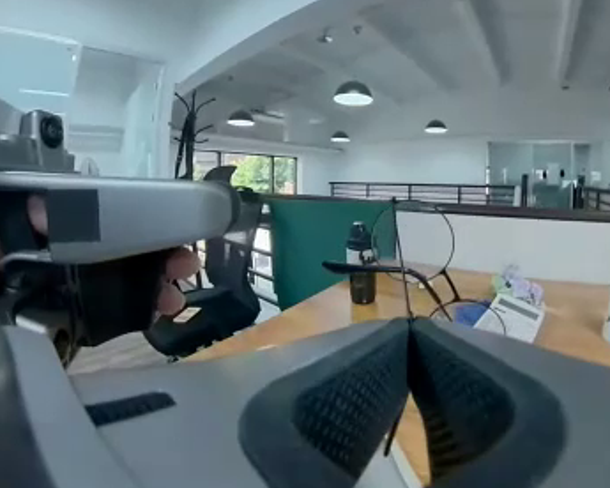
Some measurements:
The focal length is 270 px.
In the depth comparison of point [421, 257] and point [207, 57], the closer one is point [421, 257].
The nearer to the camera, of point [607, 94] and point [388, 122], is point [607, 94].
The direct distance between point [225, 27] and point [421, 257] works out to 2.36 metres.
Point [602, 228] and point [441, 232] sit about 0.56 metres from each other.
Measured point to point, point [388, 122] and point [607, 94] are 4.88 metres apart.
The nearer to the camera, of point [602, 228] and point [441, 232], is point [602, 228].
